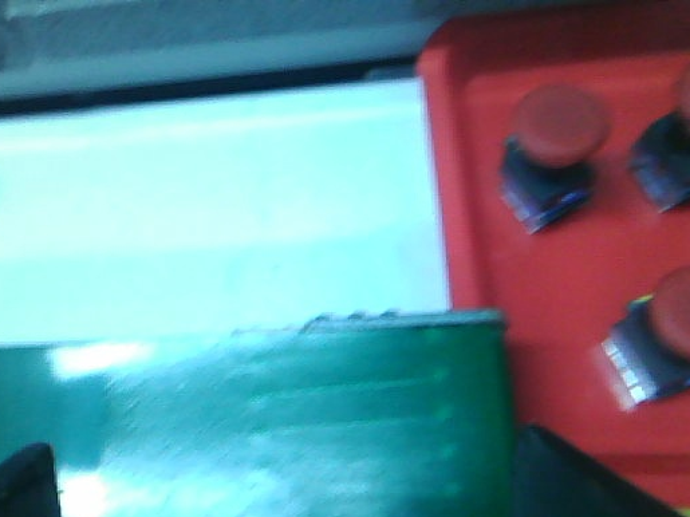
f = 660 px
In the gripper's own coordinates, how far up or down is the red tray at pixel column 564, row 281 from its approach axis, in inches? 1.3 in down
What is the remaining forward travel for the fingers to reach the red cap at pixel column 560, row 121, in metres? About 0.185 m
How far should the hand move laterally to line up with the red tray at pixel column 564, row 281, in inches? 5.3 in right
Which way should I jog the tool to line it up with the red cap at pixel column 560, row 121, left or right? Right
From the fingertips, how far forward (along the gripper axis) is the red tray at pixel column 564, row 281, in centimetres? About 21.2 cm
